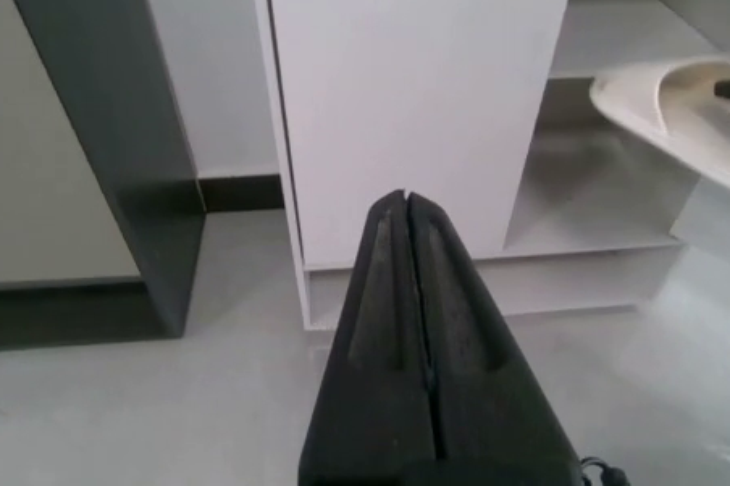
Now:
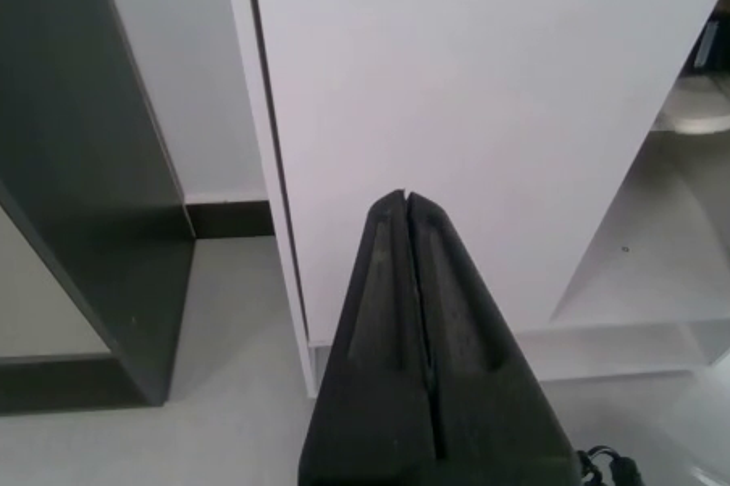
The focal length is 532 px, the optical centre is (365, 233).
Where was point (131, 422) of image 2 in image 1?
[152, 354]
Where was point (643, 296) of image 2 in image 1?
[583, 230]
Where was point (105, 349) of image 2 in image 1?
[136, 275]
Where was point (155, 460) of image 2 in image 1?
[174, 383]
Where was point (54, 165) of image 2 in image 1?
[105, 109]
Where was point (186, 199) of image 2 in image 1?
[199, 174]
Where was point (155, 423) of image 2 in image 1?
[173, 355]
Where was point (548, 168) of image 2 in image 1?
[482, 96]
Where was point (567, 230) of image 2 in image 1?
[505, 154]
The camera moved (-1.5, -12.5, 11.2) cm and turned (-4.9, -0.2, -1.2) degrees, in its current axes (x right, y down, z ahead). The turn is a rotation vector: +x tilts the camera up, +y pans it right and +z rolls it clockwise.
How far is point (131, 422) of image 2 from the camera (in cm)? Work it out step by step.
Match in image 1: (152, 354)
Lens distortion: small
Corrected for the turn = (152, 354) rotated by (4.9, 0.2, 1.2) degrees = (155, 302)
Parallax in y = 302 - 422 = -120 px
Pixels from centre = 302 - 233 = 69 px
Depth = (focal length · move down - pixels from centre · move ahead) / parallax = (532 · (-12.5) - 69 · 11.2) / (-120) = (-6650 - 772.8) / (-120) = -7422.8 / (-120) = 61.9 cm
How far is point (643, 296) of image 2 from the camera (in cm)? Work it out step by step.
Match in image 1: (583, 230)
Lens distortion: small
Corrected for the turn = (583, 230) rotated by (4.9, 0.2, 1.2) degrees = (586, 189)
Parallax in y = 189 - 296 = -107 px
Pixels from centre = 189 - 233 = -44 px
Depth = (focal length · move down - pixels from centre · move ahead) / parallax = (532 · (-12.5) - (-44) · 11.2) / (-107) = (-6650 - (-492.8)) / (-107) = -6157.2 / (-107) = 57.5 cm
